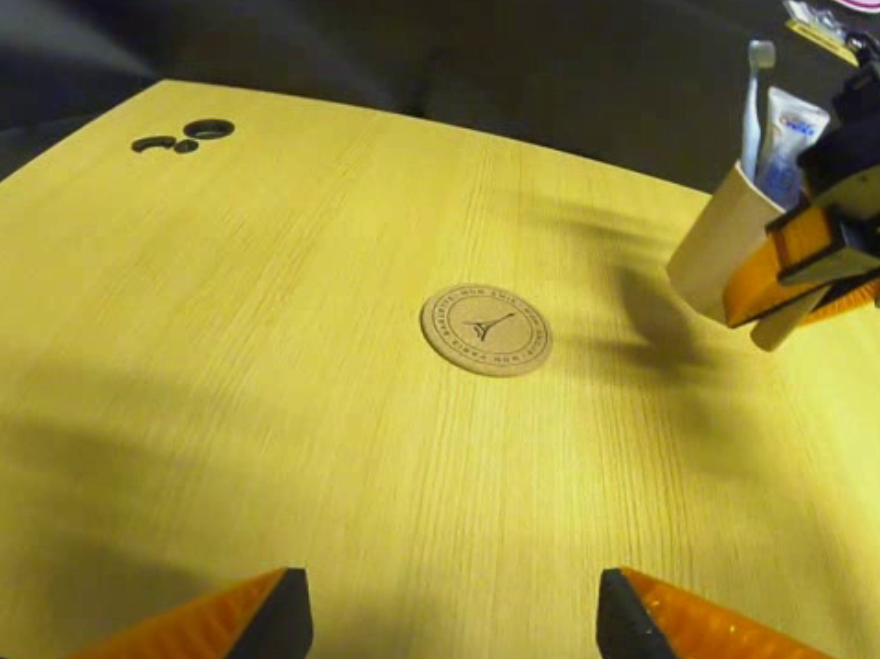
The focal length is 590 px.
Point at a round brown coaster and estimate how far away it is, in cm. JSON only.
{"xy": [485, 325], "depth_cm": 39.9}
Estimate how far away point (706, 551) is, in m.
0.285
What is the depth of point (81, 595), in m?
0.192
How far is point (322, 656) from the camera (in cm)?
20.5
